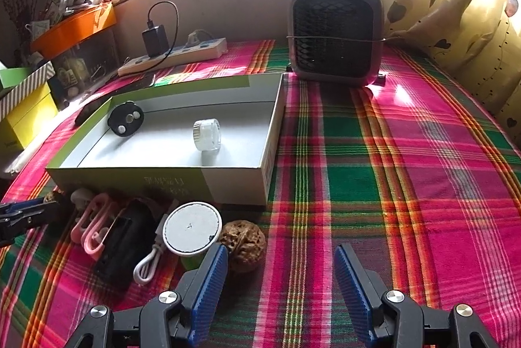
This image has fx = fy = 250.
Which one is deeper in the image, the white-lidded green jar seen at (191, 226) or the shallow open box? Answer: It would be the shallow open box.
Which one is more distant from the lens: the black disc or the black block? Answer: I think the black disc.
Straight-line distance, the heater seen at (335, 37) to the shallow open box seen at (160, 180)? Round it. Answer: Looks like 24 cm.
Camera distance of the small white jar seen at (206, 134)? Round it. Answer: It's roughly 19 cm from the lens.
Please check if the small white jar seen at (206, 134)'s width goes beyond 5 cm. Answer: Nope.
